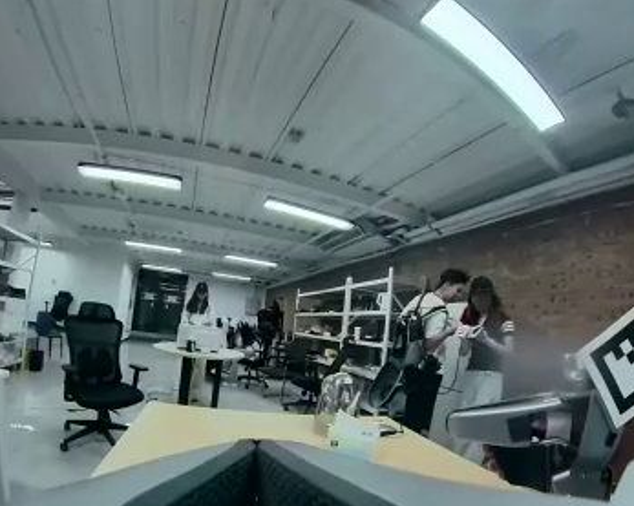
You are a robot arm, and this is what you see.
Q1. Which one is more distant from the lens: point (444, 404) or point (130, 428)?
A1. point (444, 404)

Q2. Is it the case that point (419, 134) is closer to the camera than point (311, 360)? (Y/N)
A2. Y

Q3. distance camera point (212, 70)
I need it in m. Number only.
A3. 1.9

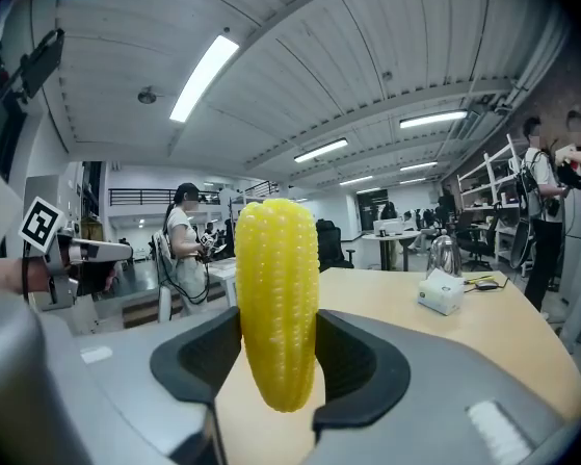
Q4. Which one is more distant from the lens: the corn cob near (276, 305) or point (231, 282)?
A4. point (231, 282)

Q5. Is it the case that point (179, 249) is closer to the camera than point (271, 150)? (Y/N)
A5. Y

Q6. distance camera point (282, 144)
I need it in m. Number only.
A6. 3.1

